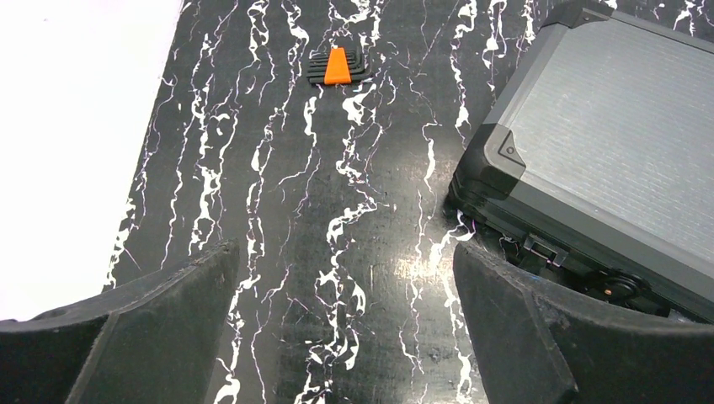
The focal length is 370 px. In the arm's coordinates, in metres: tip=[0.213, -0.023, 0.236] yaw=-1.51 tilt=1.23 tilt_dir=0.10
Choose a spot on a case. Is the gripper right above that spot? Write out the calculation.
Case: at (583, 176)
Spot straight below the gripper: (367, 302)
Gap right in the image ≈ 0.171 m
Gap up in the image ≈ 0.083 m
Image right, in the arm's axes = (cos(yaw), sin(yaw)) = (cos(-1.51), sin(-1.51)) = (0.061, -0.998)
Image up, in the arm's axes = (-sin(yaw), cos(yaw)) = (0.998, 0.061)
Move = gap right × image right + gap up × image up = 0.171 × (0.061, -0.998) + 0.083 × (0.998, 0.061) = (0.093, -0.166) m
Goal = tip + move = (0.213, -0.023) + (0.093, -0.166) = (0.306, -0.189) m
Distance to move = √(0.093² + (-0.166)²) = 0.190 m
Lined up (within 0.02 m)? 0.190 ≥ 0.02, so no
